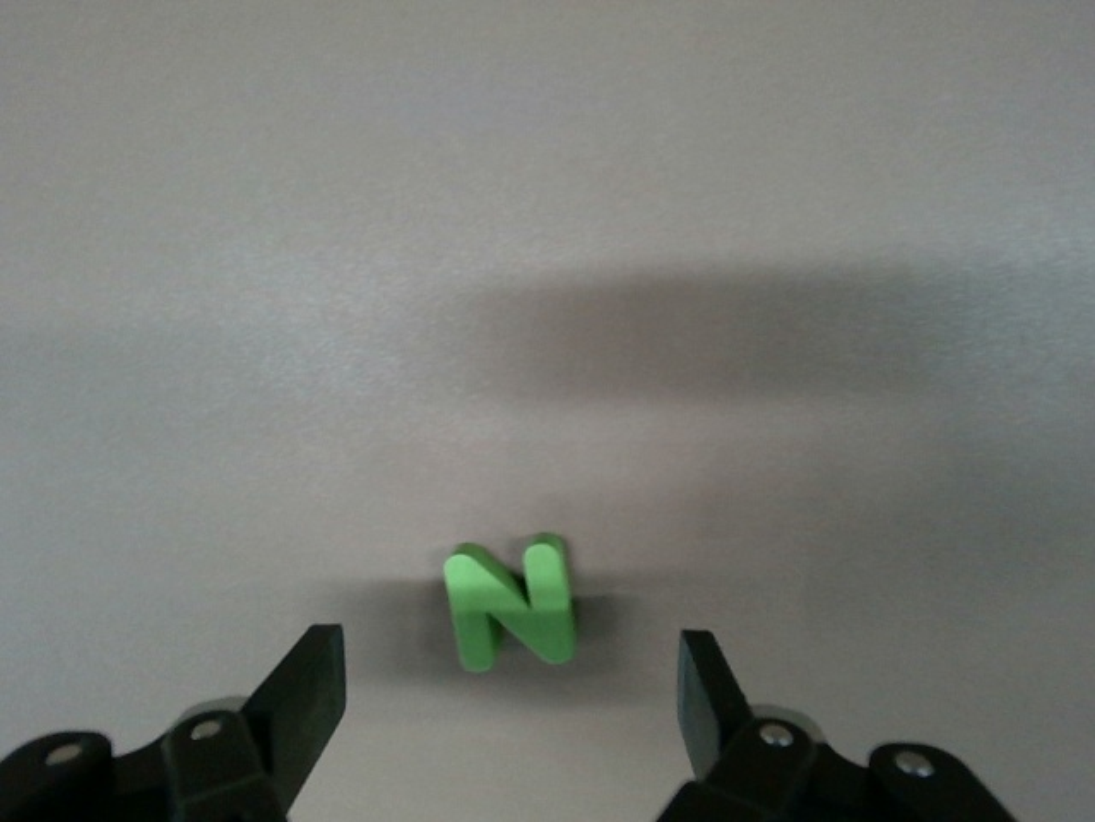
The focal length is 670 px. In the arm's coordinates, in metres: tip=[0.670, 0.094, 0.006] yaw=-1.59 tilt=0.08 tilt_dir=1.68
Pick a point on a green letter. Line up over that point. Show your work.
Green letter: at (488, 603)
Where the gripper would land: (517, 649)
Offset right in the picture ≈ -0.006 m
Offset up in the picture ≈ 0.015 m
Picture right, in the arm's axes = (cos(yaw), sin(yaw)) = (cos(-1.59), sin(-1.59)) = (-0.019, -1.000)
Picture up, in the arm's axes = (-sin(yaw), cos(yaw)) = (1.000, -0.019)
Move = offset right * picture right + offset up * picture up = -0.006 * (-0.019, -1.000) + 0.015 * (1.000, -0.019) = (0.015, 0.006) m
New position = tip + move = (0.670, 0.094) + (0.015, 0.006) = (0.685, 0.100) m
Distance to move = sqrt(0.015^2 + 0.006^2) = 0.016 m
Lined up before the move (within 0.02 m)? 0.016 < 0.02, so yes
